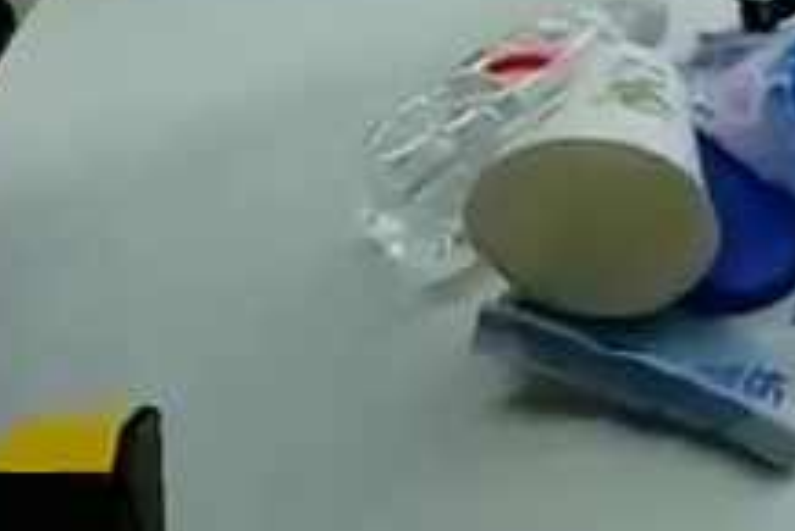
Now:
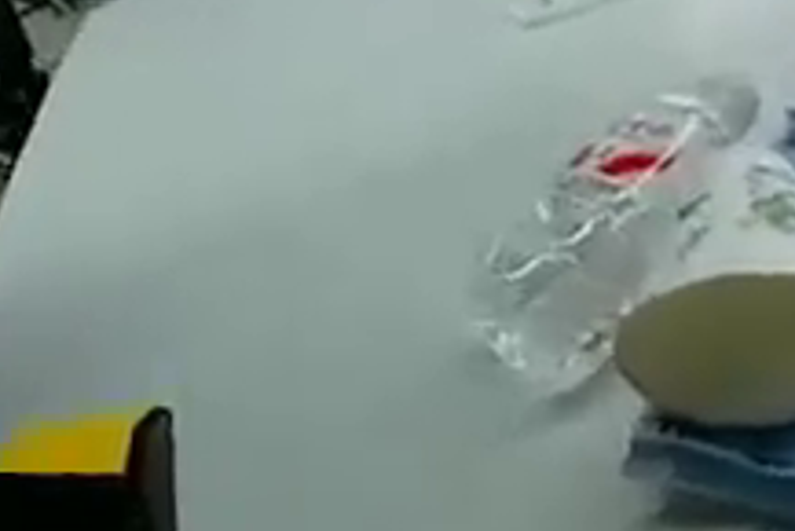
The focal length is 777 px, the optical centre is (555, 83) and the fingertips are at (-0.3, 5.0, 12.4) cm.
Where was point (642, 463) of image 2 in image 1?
[489, 337]
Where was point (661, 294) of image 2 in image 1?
[503, 159]
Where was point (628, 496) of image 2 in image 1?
[481, 375]
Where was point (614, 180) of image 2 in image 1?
[501, 78]
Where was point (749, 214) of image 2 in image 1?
[605, 93]
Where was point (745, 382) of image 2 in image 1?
[595, 264]
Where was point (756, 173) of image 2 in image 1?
[625, 63]
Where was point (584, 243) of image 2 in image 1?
[461, 131]
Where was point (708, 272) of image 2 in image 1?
[548, 136]
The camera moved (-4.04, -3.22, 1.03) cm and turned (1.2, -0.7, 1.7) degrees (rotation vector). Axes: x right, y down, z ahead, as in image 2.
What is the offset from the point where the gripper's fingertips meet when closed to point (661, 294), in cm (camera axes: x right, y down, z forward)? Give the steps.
Same point in image 1: (503, 159)
Lens distortion: small
Without the rotation = (503, 159) rotated by (-1.2, 0.7, -1.7) degrees = (515, 177)
Parallax in x = 515 − 661 = -146 px
Pixels from centre = 515 − 555 = -40 px
Depth = (focal length × move right − pixels from centre × move ahead) ÷ parallax = (777 × (-4.04) − (-40) × 1.03) ÷ (-146) = (-3139.08 − (-41.2)) ÷ (-146) = -3097.88 ÷ (-146) = 21.2 cm
Right of the camera ≈ 3.0 cm
Down from the camera ≈ 5.9 cm
Offset = (right, down, depth) − fingertips = (3.0, 5.9, 21.2) − (-0.3, 5.0, 12.4) = (3.3, 0.9, 8.8) cm
Is that point where the fingertips would close? no
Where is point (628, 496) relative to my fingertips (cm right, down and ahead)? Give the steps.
Same point in image 1: (481, 375)
Lens distortion: too large to triangulate
Estimated depth ≈ 22.8 cm
Right of the camera ≈ 2.4 cm
Down from the camera ≈ 13.5 cm
Offset = (right, down, depth) − fingertips = (2.4, 13.5, 22.8) − (-0.3, 5.0, 12.4) = (2.7, 8.5, 10.4) cm
Is that point where the fingertips would close? no
